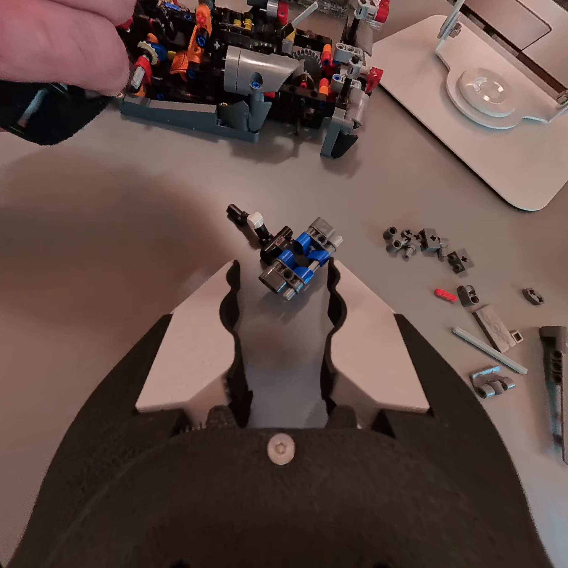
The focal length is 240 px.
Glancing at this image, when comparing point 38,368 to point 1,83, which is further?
point 38,368

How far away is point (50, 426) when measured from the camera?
11.9cm

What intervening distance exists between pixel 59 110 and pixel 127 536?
0.13 m

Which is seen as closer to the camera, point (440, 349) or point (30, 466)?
point (30, 466)

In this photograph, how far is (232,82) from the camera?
150 mm

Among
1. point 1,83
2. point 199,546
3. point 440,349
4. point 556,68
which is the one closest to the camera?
point 199,546

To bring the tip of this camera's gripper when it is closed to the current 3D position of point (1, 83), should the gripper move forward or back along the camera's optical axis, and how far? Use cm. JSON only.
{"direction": "back", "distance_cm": 7.8}

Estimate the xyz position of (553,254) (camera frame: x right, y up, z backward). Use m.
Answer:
(0.229, 0.025, -0.202)

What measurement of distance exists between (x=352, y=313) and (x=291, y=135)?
17.2cm

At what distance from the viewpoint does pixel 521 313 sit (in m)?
0.18

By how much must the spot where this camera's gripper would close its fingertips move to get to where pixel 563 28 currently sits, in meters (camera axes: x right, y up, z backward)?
(0.375, 0.329, -0.168)

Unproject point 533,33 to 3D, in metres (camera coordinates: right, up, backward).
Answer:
(0.319, 0.320, -0.305)

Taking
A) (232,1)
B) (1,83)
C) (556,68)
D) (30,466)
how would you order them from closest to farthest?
(1,83)
(30,466)
(232,1)
(556,68)

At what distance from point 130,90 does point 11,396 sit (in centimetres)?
20.3

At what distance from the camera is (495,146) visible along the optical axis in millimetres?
226

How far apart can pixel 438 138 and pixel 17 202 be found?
33.0 cm

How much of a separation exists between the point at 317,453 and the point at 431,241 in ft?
0.58

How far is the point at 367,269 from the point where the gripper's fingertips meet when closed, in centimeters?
6.4

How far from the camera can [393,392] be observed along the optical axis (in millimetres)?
65

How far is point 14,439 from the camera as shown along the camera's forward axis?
0.12m

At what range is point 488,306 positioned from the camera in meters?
0.17

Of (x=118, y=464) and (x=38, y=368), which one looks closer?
(x=118, y=464)

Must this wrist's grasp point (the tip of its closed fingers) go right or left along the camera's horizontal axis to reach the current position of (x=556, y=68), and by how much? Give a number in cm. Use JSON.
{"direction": "right", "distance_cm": 32.9}

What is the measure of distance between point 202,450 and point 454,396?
6.4 cm

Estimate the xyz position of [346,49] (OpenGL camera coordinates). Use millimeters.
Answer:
(48, 182, -185)

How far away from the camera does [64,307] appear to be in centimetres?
13.6

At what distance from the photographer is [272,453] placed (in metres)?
0.05
